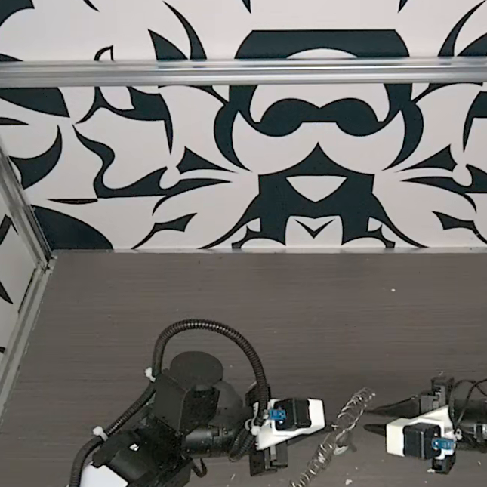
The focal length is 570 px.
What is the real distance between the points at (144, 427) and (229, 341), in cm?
15.5
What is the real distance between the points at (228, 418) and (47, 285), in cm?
74.5
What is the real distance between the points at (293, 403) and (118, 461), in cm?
18.3
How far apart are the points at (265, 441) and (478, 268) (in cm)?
79.0
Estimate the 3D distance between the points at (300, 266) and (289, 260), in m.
0.037
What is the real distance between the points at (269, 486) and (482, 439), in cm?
40.8
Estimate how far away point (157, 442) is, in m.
0.611
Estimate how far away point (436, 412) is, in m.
0.602
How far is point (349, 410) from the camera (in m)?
0.729
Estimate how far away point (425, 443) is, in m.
0.545
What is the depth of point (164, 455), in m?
0.587
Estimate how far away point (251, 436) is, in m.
0.591
